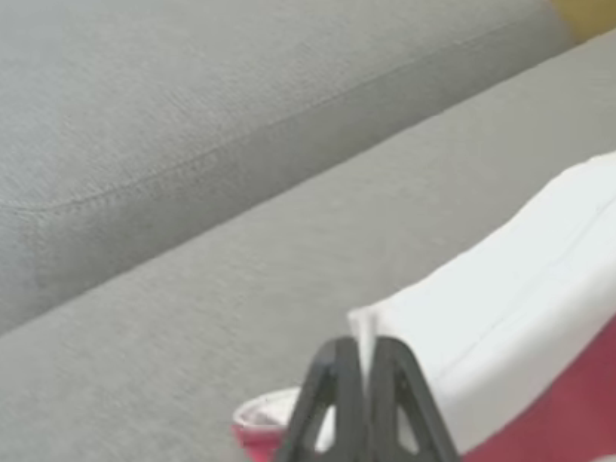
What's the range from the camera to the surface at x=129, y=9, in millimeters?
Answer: approximately 620 mm
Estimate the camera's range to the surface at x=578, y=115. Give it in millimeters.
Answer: approximately 374 mm
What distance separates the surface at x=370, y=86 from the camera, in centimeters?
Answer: approximately 54.1 cm
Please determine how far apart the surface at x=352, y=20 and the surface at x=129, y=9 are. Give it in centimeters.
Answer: approximately 18.4 cm
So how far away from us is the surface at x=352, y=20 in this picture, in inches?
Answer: approximately 23.1 in
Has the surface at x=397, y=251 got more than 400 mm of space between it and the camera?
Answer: no
